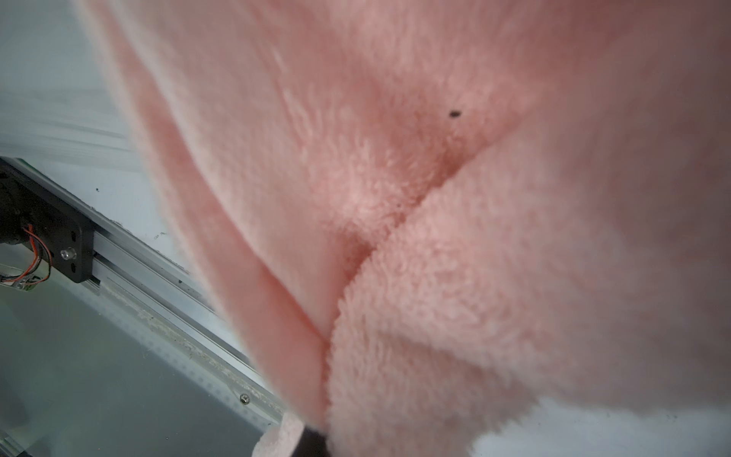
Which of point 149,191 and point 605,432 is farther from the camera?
point 149,191

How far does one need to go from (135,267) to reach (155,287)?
2.6cm

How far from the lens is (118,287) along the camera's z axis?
0.249 meters

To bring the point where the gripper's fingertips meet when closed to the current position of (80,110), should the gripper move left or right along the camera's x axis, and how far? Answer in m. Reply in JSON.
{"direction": "left", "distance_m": 0.231}

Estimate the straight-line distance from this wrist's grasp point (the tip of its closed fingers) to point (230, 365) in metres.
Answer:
0.187

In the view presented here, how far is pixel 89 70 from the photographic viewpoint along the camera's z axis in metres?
0.200

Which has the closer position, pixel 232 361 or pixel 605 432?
pixel 605 432

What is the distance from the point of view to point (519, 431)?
0.533 feet

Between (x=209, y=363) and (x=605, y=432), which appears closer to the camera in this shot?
(x=605, y=432)

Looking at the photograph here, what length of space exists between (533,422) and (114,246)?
0.358 meters

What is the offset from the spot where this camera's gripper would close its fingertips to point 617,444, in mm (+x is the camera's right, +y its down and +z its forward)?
(148, 65, 52)

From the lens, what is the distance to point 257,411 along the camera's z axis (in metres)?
0.231

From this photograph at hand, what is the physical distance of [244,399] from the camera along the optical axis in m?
0.233

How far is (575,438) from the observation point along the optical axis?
6.03 inches

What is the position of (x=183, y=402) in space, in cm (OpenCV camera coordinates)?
(-17.6, 16.3, 25.7)

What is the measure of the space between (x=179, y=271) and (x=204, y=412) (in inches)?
5.39

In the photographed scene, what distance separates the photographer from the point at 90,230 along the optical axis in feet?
0.785

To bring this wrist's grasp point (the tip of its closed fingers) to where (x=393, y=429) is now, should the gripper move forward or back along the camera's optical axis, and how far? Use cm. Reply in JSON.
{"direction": "back", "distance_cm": 3.6}

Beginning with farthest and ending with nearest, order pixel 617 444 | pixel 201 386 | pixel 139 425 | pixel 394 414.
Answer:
pixel 139 425 > pixel 201 386 > pixel 617 444 > pixel 394 414

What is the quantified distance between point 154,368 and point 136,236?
0.130 metres

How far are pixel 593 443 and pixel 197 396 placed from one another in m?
0.314

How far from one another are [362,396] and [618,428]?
7.11 inches

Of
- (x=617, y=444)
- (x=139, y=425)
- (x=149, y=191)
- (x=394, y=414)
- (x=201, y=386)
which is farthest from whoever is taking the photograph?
(x=139, y=425)

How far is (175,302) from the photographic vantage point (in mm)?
232

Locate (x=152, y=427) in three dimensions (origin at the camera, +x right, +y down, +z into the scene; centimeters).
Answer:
(-22.4, 20.2, 27.8)

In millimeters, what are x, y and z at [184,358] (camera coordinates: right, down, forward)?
(-166, 116, 244)

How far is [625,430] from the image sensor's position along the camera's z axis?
0.144 m
